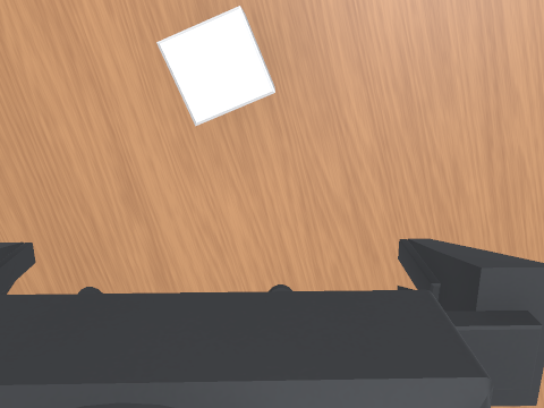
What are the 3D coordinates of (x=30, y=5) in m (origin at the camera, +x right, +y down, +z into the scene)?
(-0.093, -0.076, 0.169)

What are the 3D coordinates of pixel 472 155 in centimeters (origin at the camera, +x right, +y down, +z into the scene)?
(8.5, -2.1, 18.9)

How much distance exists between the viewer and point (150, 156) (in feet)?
0.618

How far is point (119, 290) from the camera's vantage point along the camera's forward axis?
0.685ft

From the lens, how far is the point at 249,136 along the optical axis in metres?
0.186

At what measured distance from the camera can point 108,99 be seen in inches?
7.11

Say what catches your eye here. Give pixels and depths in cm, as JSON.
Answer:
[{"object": "block", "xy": [217, 66], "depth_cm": 14.8}]

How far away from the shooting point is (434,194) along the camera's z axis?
0.194 m

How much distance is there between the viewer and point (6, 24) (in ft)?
0.562

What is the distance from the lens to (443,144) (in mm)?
187

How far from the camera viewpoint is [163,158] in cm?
18.9
